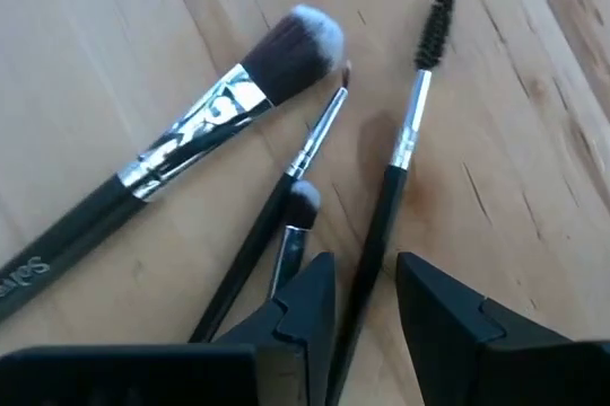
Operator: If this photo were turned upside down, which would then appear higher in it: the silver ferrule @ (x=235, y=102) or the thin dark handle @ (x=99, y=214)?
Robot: the thin dark handle
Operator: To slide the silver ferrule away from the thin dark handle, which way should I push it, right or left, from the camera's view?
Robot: right
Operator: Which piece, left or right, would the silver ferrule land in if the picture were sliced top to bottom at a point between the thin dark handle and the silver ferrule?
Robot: right
